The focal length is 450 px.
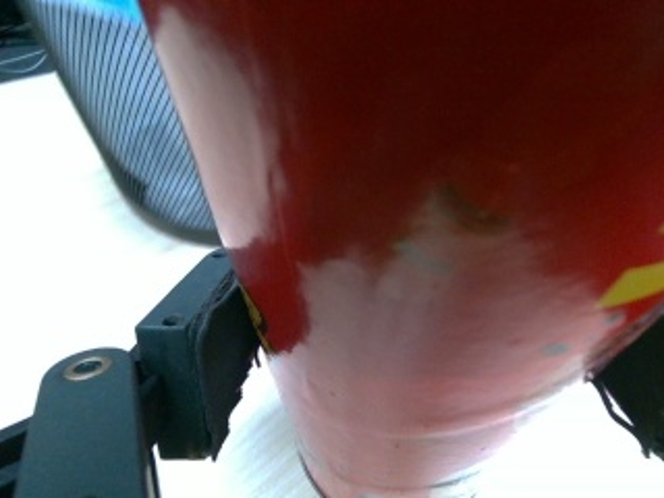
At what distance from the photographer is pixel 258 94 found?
0.04 meters

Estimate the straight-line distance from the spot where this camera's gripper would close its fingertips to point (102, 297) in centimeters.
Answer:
20.1

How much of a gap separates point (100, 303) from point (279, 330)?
21.1 centimetres

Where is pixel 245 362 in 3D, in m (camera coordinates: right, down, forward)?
(-0.017, 0.022, 0.091)

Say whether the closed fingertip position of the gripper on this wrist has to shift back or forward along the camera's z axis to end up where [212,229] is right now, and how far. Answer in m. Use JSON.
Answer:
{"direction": "forward", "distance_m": 0.158}

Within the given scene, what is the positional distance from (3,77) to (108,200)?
166.5cm

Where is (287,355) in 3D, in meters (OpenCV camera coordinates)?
(-0.007, 0.018, 0.078)

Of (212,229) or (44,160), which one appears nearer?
(212,229)

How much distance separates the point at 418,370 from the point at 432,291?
1.8 centimetres

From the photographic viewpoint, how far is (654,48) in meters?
0.03

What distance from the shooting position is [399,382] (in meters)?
0.07

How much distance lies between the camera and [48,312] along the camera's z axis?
0.810 feet

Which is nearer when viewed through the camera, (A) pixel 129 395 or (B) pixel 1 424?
(A) pixel 129 395

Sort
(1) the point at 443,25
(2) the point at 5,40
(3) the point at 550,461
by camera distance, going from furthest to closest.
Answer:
(2) the point at 5,40 → (3) the point at 550,461 → (1) the point at 443,25

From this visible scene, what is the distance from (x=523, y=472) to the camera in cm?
18.6

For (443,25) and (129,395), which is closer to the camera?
(443,25)

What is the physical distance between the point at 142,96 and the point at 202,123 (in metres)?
0.19

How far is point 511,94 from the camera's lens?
33mm

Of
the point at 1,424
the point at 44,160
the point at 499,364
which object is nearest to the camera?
the point at 499,364

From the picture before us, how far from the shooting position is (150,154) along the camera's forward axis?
0.24m

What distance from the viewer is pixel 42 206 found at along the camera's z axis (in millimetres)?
303

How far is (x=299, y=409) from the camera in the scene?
0.09 m

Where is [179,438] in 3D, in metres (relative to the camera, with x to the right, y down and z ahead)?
(-0.025, 0.032, 0.077)

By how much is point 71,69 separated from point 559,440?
281 millimetres

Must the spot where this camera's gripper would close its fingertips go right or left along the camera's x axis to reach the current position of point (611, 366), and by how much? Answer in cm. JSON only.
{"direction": "right", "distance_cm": 3.6}

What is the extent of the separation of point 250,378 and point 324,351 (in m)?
0.16

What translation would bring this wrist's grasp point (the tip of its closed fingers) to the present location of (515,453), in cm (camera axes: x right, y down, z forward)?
(6.1, 8.3, 8.0)
